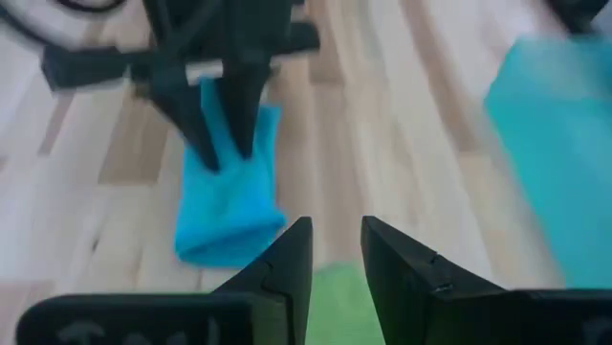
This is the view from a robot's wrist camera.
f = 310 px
**To end up at the lime green towel @ (342, 319), should the blue towel @ (230, 223) be nudged left or right?
a) right b) left**
a

**With respect to the picture, does the lime green towel @ (342, 319) head down or up to reach the blue towel @ (230, 223)?
a) up b) down**
a

